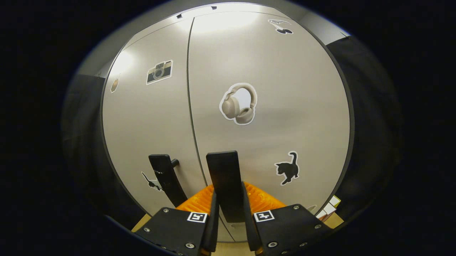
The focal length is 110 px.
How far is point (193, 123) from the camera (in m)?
0.136
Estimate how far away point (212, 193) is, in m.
0.111
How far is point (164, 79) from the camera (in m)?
0.130
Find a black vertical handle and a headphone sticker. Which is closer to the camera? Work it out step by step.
Black vertical handle: pixel (164, 165), depth ~ 10.4 cm
Headphone sticker: pixel (236, 114), depth ~ 13.1 cm
Comparison: 10.4 < 13.1
Answer: black vertical handle
